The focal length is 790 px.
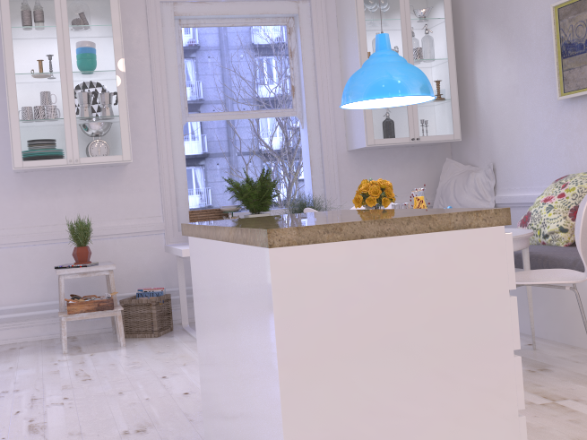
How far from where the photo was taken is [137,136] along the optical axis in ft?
19.7

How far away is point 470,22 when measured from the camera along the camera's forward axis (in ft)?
20.9

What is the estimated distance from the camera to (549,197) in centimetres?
498

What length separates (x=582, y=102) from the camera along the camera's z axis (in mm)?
5195

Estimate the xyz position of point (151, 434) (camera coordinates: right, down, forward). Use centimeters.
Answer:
(-57, 86, 319)

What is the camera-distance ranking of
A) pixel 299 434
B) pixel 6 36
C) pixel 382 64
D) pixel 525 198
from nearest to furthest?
pixel 299 434 < pixel 382 64 < pixel 6 36 < pixel 525 198

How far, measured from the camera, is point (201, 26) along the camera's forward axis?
20.6 feet

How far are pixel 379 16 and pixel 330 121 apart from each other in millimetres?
906

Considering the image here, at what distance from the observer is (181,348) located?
5018mm

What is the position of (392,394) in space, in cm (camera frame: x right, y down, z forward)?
(24, 43, 198)

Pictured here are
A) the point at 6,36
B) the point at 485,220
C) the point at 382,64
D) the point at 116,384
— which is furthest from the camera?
the point at 6,36

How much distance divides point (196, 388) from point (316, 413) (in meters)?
2.10

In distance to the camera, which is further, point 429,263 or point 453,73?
point 453,73

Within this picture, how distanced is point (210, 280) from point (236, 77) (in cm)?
406

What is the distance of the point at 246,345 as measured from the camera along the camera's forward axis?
7.08 feet

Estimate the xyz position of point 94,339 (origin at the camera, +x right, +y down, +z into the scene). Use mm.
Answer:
(-1415, 848, 5594)

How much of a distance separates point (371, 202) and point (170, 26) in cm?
256

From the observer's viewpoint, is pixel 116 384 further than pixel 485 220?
Yes

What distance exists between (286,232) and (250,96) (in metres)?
4.66

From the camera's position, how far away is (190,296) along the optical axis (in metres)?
6.06

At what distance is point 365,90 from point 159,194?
7.13ft

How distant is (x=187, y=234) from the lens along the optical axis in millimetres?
2870

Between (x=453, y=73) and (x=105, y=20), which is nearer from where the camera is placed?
(x=105, y=20)
